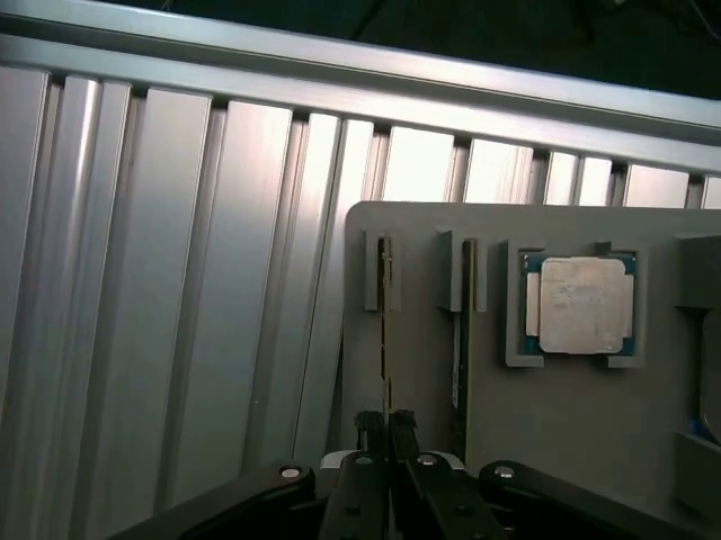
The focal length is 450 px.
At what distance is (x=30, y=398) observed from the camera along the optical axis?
0.21 m

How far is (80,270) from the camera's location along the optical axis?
21.4 centimetres

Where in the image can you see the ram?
(386, 326)

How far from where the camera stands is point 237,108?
0.21 m

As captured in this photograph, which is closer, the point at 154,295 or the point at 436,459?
the point at 436,459

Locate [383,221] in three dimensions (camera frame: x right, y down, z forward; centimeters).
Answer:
(1.1, -2.6, 21.0)

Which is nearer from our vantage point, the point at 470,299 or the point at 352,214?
the point at 470,299

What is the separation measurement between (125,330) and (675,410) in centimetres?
27.0

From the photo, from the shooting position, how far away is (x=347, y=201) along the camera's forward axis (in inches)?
8.50

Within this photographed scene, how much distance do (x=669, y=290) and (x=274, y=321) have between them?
0.632ft

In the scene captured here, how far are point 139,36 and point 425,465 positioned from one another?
228mm

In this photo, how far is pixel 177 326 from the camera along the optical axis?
0.21m

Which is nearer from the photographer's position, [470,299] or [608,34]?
[470,299]

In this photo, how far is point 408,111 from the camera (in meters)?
0.22

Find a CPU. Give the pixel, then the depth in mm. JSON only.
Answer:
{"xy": [582, 306], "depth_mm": 197}

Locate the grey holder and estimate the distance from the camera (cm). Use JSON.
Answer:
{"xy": [417, 394], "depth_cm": 21.1}

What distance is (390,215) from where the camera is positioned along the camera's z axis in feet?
0.69

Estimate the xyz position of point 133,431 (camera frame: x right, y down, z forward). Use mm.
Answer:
(-110, 76, 214)

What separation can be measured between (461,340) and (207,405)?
125 mm

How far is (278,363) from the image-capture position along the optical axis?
0.22 metres
